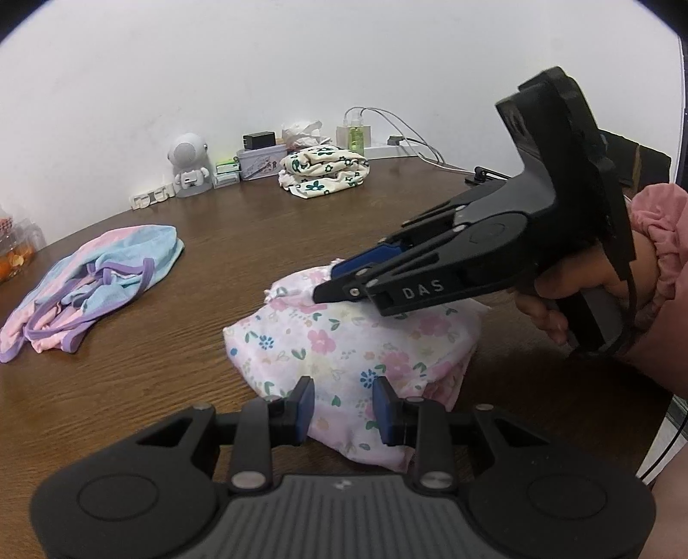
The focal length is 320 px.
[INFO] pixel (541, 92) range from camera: 3 in.
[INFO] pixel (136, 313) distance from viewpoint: 10 in.
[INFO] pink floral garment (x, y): (353, 344)
